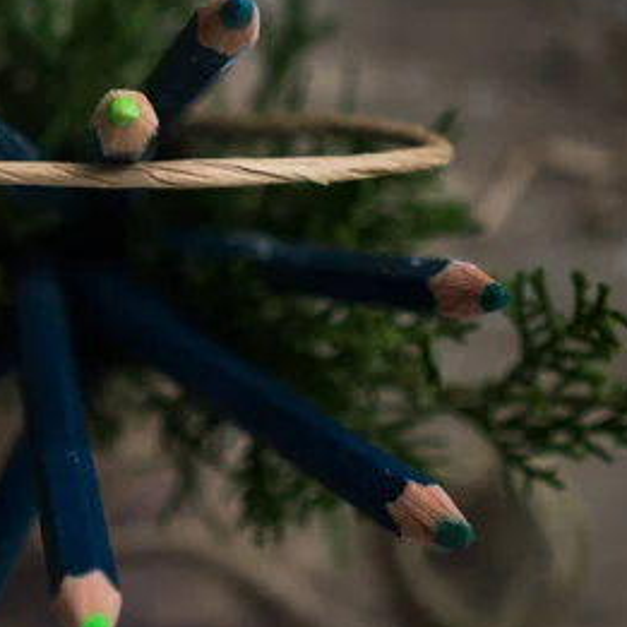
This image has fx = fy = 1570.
the dark blue pencil barrel near <351, 275> how wide ~0.6 cm
What does the blue pencil near <272, 416> measure across? ~0.7 cm
Along the viewing direction, how far away is the twine string near <152, 171>? ~18.3 cm
Measure how far the twine string near <152, 171> and the blue pencil near <272, 416> are from each other. ~3.5 cm
